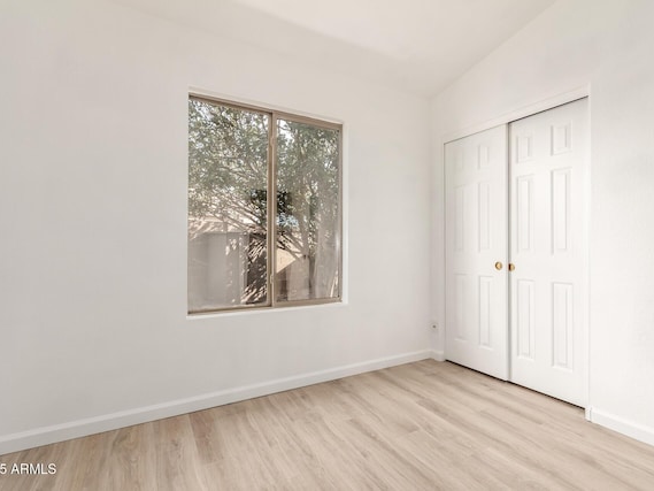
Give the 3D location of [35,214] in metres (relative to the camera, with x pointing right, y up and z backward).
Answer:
(-1.65, 0.18, -2.09)

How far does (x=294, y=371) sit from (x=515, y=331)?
6.01 ft

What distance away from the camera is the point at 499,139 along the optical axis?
9.64 ft

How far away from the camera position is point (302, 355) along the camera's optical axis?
2.90 metres

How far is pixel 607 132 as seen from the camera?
7.18 feet

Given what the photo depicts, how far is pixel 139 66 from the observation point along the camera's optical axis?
7.69 feet

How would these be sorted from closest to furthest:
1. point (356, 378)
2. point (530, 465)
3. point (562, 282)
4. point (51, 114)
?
point (530, 465) → point (51, 114) → point (562, 282) → point (356, 378)

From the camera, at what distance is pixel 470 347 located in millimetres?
3214

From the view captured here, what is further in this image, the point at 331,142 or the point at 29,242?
the point at 331,142

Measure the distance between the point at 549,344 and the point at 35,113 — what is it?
12.1 feet

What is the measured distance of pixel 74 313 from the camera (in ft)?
7.14

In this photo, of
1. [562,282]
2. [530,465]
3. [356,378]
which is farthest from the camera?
[356,378]

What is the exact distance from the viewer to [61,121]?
215 cm

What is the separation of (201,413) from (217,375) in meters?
0.25

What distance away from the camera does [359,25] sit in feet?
8.53

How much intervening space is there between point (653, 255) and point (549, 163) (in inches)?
37.2

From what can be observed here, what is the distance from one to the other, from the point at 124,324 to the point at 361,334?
1.85 m

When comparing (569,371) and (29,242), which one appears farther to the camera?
(569,371)

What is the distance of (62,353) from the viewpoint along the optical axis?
2153 millimetres

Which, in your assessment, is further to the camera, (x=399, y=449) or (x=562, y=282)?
(x=562, y=282)

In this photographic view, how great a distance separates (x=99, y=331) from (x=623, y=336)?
3.21m

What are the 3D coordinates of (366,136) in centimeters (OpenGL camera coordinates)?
(36, 99, -321)

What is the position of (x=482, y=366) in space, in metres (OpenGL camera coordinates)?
(1.39, -1.07, -3.10)
